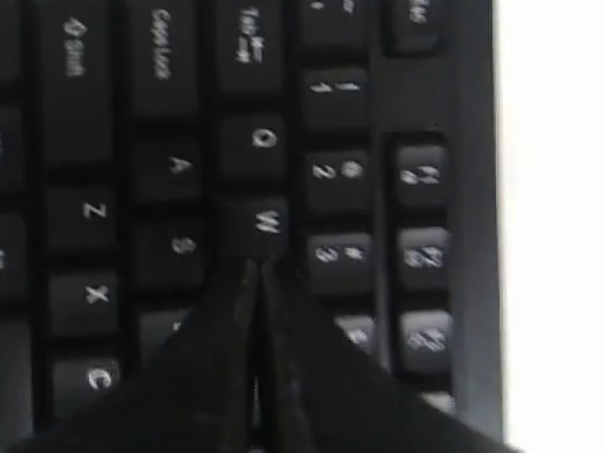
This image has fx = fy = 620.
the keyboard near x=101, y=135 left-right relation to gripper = left
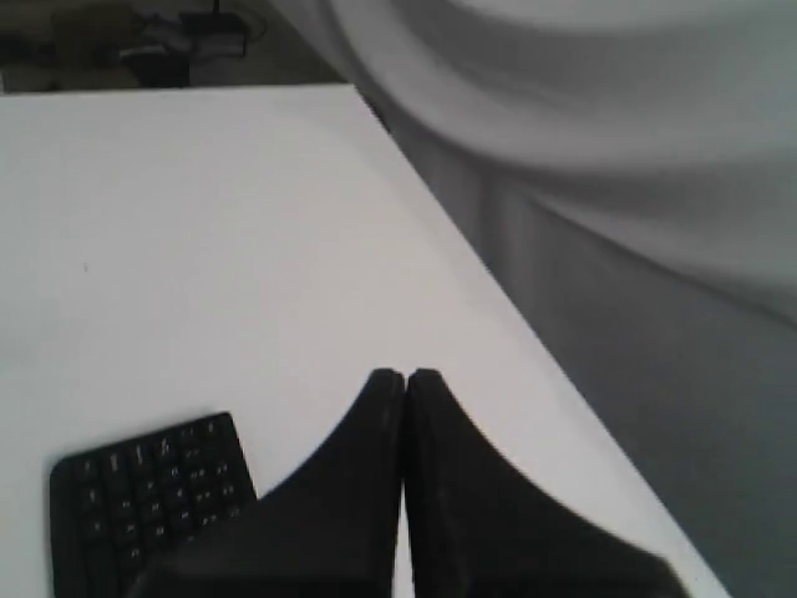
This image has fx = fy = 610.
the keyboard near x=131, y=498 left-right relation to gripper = left
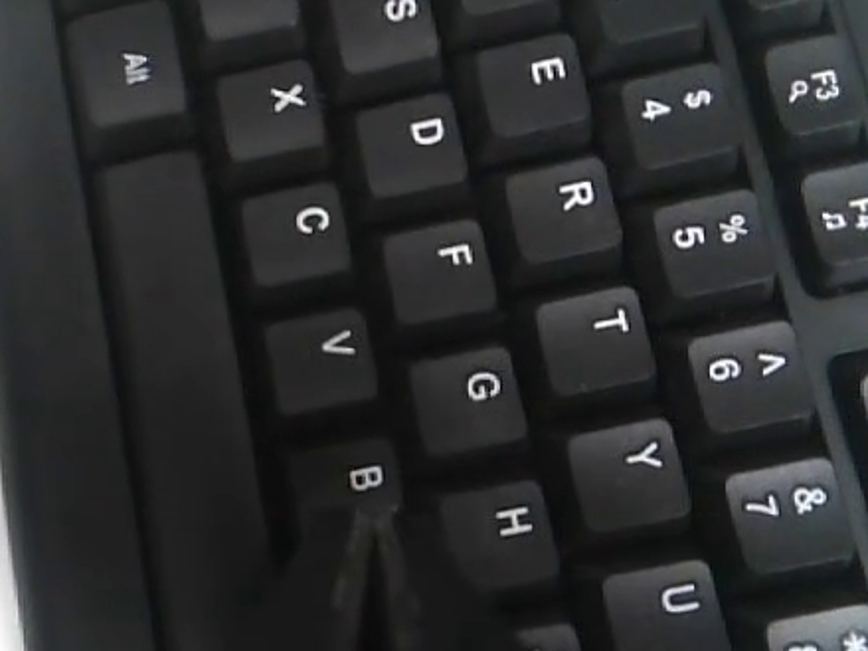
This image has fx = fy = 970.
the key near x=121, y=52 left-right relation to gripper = left
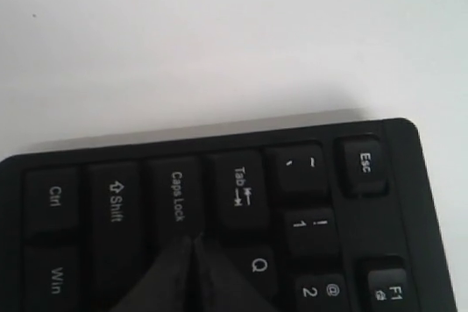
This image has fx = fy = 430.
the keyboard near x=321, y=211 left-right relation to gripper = right
